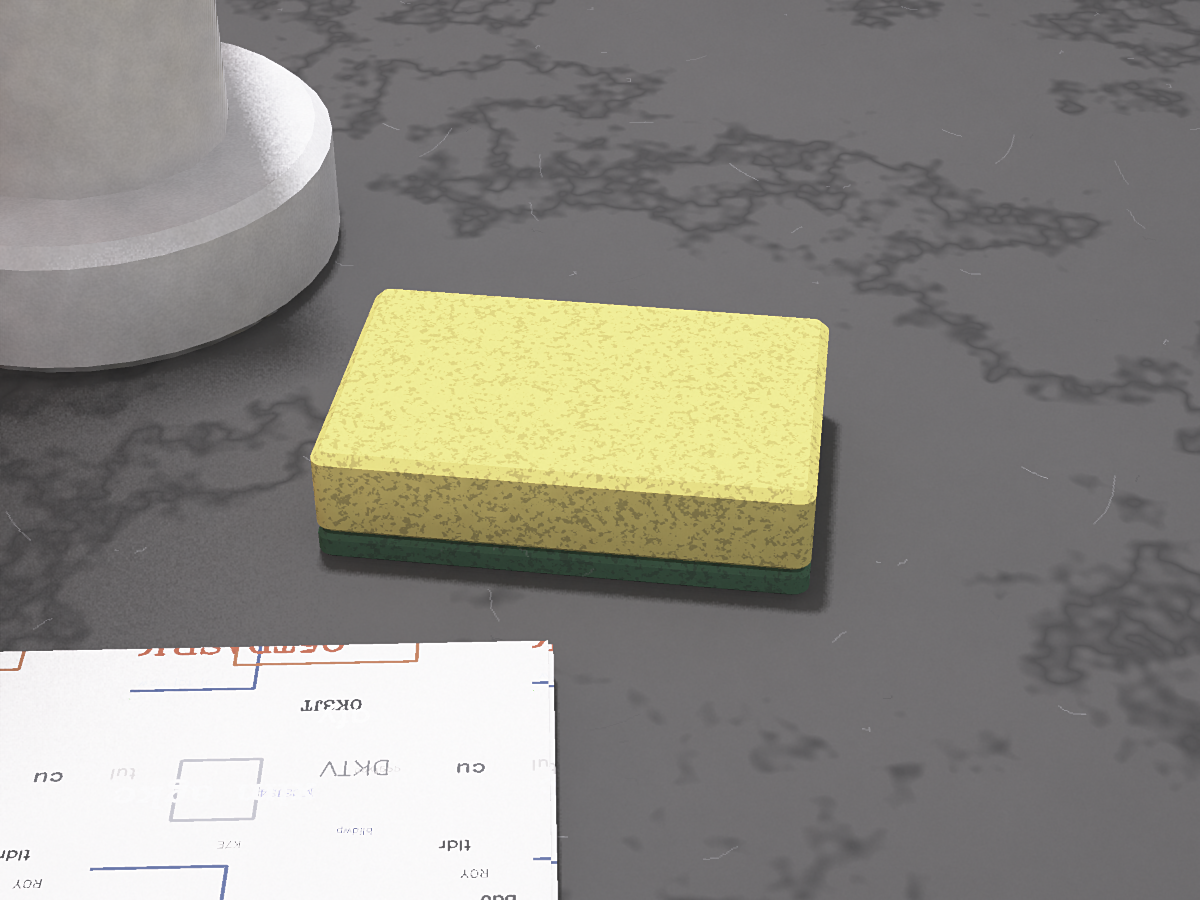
The camera is separated from the sponge @ [577, 441] by 421 millimeters.
In camera coordinates, the point at [62, 366] has a depth of 483 millimeters.
In this photo, of the point at [541, 791] and the point at [97, 62], the one closer to the camera is the point at [541, 791].
